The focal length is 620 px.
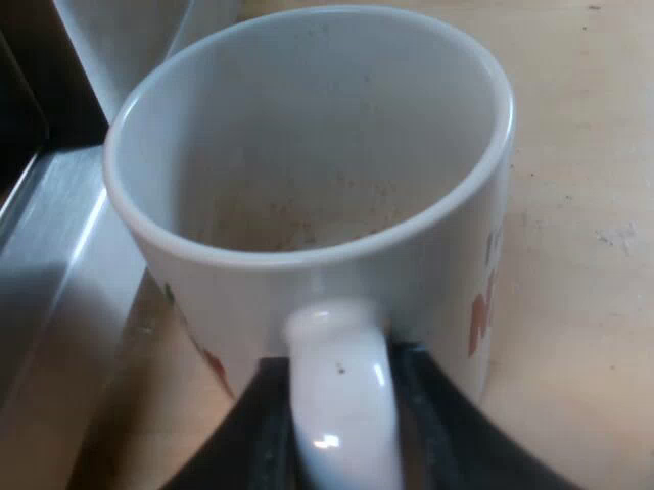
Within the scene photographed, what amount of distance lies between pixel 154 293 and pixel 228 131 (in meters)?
0.086

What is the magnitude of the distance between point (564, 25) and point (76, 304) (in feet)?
0.851

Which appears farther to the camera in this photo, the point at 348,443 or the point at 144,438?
the point at 144,438

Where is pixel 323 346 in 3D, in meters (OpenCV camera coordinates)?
(-0.002, 0.015, 0.102)

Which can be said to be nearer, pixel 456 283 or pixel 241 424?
pixel 241 424

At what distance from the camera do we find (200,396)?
7.66 inches

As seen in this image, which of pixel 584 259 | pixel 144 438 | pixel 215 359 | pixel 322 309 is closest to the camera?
pixel 322 309

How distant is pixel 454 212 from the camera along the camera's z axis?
110 millimetres

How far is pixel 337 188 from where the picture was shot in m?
0.183

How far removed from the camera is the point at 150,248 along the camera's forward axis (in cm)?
11.7

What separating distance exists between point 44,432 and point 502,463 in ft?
0.404

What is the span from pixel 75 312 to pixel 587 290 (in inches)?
6.11

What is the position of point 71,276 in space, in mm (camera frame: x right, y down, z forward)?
(-70, 5, 166)

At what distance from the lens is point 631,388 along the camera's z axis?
0.181 m

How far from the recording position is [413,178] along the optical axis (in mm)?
171

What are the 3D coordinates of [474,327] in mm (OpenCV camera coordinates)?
(32, 16, 144)

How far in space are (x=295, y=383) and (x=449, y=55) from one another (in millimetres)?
87

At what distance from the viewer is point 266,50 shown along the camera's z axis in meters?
0.154

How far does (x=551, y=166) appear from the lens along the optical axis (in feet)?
0.798

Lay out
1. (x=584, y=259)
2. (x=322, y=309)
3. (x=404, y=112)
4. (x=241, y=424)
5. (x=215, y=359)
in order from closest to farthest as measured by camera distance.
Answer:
(x=241, y=424) < (x=322, y=309) < (x=215, y=359) < (x=404, y=112) < (x=584, y=259)

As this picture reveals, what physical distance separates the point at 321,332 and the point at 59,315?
89 millimetres

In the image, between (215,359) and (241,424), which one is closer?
(241,424)

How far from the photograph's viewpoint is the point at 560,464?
0.169 metres
